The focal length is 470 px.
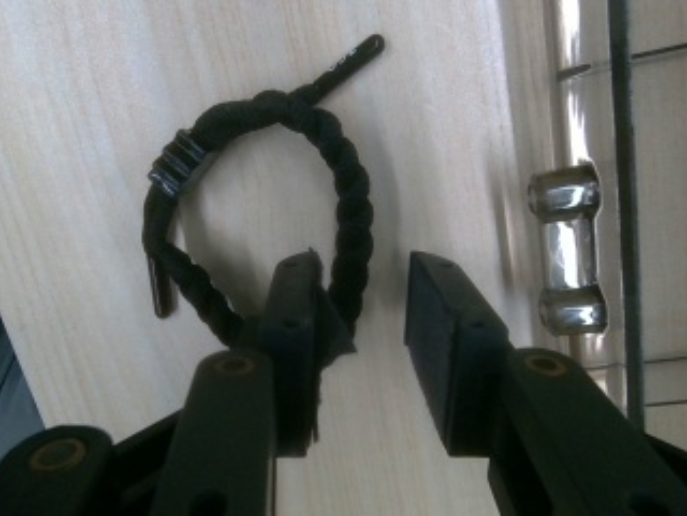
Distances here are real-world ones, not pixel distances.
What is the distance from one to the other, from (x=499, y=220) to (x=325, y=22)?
0.06m

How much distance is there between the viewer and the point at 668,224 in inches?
4.45

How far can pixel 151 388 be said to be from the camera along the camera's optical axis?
0.428 feet

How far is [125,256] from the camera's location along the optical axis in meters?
0.12

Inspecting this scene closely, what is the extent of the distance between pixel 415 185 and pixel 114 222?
0.257 ft

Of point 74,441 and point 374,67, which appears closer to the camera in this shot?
point 74,441

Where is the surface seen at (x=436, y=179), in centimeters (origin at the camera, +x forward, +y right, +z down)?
(11.4, 2.2, -1.9)

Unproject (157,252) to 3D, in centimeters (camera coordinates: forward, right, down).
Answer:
(11.2, -4.6, -0.1)

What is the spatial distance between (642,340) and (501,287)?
0.04 metres

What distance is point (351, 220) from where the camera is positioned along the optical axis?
0.295 feet

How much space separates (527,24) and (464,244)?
0.168 ft

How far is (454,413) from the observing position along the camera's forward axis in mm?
75

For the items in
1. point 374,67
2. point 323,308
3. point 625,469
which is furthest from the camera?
point 374,67

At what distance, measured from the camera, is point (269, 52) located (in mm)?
109

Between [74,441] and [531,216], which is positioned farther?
[531,216]

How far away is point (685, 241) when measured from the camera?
11.4 cm

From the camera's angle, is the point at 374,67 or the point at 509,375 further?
the point at 374,67

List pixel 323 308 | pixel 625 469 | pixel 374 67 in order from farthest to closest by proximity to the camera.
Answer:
pixel 374 67
pixel 323 308
pixel 625 469

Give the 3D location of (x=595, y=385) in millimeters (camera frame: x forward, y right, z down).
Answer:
(66, 35, 18)

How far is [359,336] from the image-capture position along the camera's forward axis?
0.406 feet

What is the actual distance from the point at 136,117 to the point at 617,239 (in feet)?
0.40

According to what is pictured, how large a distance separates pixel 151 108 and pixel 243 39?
28 millimetres

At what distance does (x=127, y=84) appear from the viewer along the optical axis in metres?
0.11
